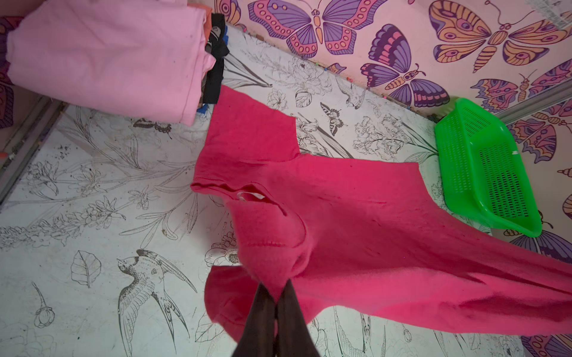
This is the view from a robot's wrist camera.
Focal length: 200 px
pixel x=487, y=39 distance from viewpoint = 49.1 centimeters.
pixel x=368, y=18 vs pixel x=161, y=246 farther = Pixel x=368, y=18.
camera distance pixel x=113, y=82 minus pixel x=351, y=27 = -21.0 centimeters.
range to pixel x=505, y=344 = 49.2 centimeters.
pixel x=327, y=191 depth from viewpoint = 43.5 centimeters.
